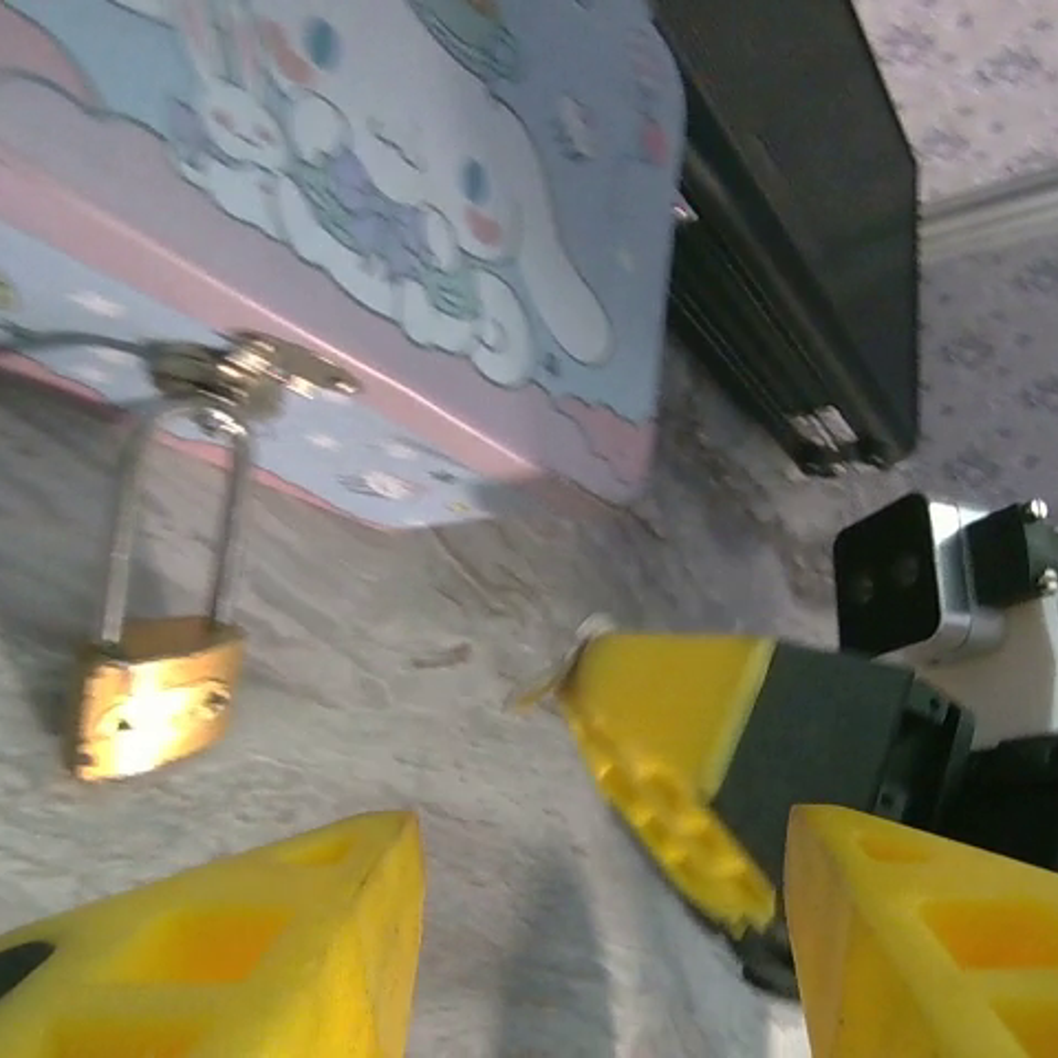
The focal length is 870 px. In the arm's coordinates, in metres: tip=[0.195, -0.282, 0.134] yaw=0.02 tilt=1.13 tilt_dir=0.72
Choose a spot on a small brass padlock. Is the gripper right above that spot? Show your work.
Small brass padlock: pixel (153, 702)
Spot straight below the gripper: (43, 784)
Offset right in the image ≈ 0.008 m
Offset up in the image ≈ 0.015 m
Image right, in the arm's axes = (cos(yaw), sin(yaw)) = (cos(0.02), sin(0.02)) = (1.000, 0.020)
Image up, in the arm's axes = (-sin(yaw), cos(yaw)) = (-0.020, 1.000)
Move = offset right · image right + offset up · image up = 0.008 · (1.000, 0.020) + 0.015 · (-0.020, 1.000) = (0.008, 0.015) m
Target = tip + move = (0.195, -0.282) + (0.008, 0.015) = (0.203, -0.267) m
Distance to move = √(0.008² + 0.015²) = 0.017 m
Lined up (within 0.02 m)? 0.017 < 0.02, so yes
